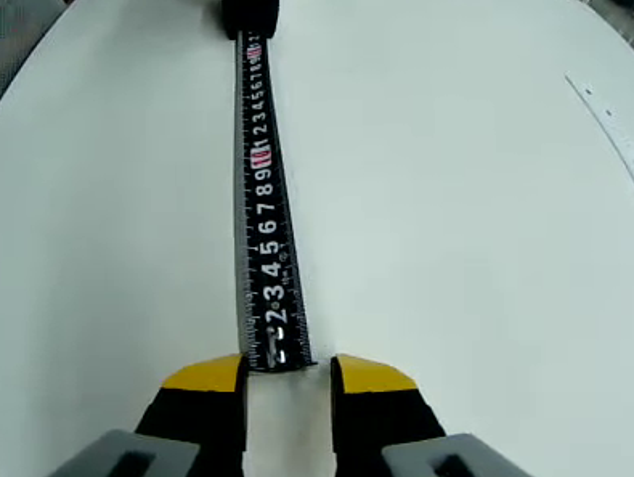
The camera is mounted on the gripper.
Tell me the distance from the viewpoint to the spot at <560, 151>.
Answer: The spot at <560, 151> sits about 21.4 centimeters away.
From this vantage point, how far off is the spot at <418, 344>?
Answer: It's roughly 14.2 centimeters from the lens.
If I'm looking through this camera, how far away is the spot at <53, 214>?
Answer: The camera is 14.6 centimeters from the spot at <53, 214>.
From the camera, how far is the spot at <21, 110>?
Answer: It's about 17.6 centimeters away.
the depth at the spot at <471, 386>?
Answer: 13.5 centimeters or so.
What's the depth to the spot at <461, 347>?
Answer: Approximately 14.3 centimeters.
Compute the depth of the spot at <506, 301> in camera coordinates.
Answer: 15.5 centimeters, roughly.
